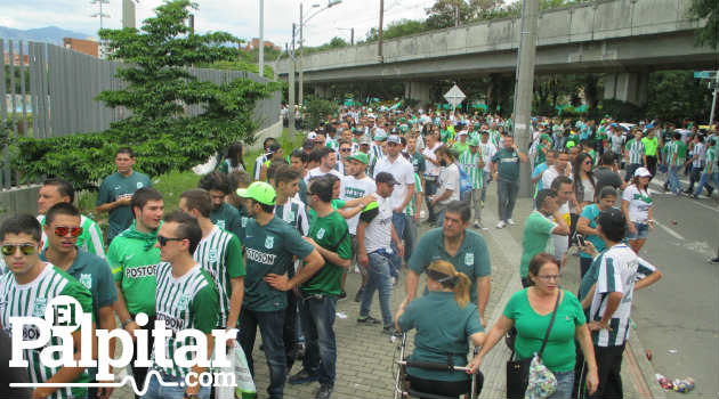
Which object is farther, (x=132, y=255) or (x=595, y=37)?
(x=595, y=37)

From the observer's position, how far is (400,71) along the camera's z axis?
163 feet

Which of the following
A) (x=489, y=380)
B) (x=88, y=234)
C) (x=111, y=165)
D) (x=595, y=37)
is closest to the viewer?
(x=88, y=234)

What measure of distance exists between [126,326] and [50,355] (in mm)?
731

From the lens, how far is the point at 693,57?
81.9 feet

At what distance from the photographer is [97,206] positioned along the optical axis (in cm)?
646

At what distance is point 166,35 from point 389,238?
697 centimetres

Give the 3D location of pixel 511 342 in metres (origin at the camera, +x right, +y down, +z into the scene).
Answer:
(1.47, 1.38, 5.56)

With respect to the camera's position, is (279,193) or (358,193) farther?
(358,193)

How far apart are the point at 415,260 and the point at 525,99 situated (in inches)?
479

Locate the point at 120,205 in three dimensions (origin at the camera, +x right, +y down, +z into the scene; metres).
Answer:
(-2.69, 0.07, 6.47)

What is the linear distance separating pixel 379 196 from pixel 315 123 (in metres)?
24.6

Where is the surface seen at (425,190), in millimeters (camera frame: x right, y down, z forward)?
(1406, -183, 12336)

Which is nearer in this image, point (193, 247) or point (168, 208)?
point (193, 247)

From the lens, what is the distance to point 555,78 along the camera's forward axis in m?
61.6

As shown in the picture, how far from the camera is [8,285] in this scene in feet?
10.7

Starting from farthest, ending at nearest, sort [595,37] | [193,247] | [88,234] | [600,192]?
[595,37]
[600,192]
[88,234]
[193,247]

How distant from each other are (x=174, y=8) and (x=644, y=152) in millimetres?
14215

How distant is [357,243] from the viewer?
649 cm

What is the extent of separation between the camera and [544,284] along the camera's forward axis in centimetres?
401

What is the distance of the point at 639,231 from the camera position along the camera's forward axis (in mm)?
8438

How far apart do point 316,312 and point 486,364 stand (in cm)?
211

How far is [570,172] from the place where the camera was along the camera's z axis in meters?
9.77
